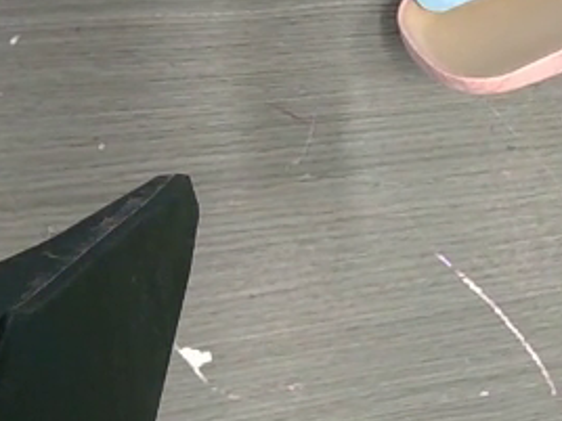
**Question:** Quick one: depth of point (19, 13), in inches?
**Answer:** 11.2 in

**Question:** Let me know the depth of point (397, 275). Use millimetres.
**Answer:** 316 mm

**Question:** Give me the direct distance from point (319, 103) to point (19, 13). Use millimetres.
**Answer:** 106 mm

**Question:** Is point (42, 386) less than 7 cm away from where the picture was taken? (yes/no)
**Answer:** No

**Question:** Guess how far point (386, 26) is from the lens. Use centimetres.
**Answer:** 29.9 cm

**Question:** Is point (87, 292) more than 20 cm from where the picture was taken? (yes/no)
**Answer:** No

